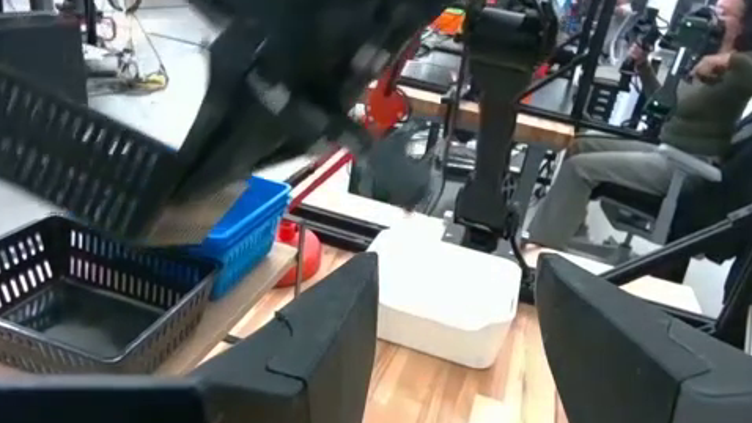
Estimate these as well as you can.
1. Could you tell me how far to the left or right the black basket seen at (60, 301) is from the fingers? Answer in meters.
left 0.29 m
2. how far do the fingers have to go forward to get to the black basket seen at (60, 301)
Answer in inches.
approximately 10 in
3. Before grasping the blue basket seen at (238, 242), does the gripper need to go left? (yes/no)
yes
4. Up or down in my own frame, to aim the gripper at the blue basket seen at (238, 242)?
down
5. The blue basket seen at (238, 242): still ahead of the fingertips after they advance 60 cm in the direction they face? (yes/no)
no
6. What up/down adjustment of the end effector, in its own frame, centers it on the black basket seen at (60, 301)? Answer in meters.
down 0.16 m
